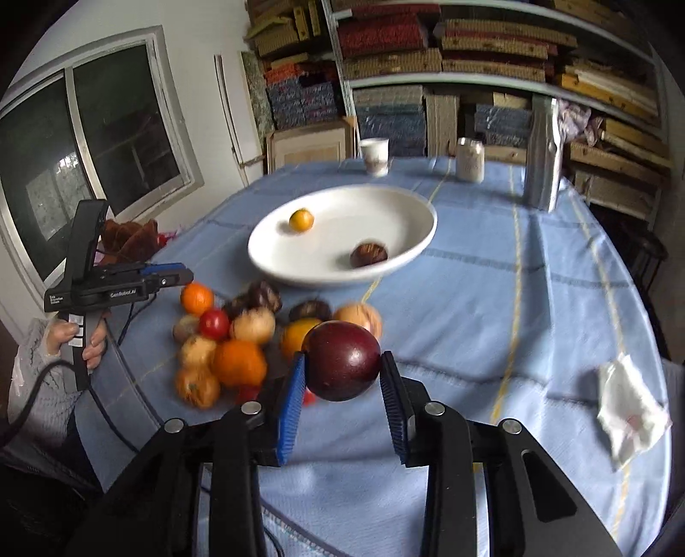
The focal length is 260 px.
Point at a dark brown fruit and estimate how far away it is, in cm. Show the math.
Pixel: (343, 354)
Endpoints: (338, 320), (346, 399)
Size in pixels = sqrt((346 - 338)**2 + (399 - 320)**2) = 79 px
Real size ~ 3.9 cm
Distance = focal length * real size / size in pixels = 260 * 3.9 / 79 = 12.8 cm
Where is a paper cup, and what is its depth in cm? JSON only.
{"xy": [374, 148], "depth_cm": 54.8}
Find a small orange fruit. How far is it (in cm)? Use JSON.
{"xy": [196, 296], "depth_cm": 28.3}
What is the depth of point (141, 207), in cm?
106.7
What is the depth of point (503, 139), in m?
0.980
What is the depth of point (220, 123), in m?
1.244
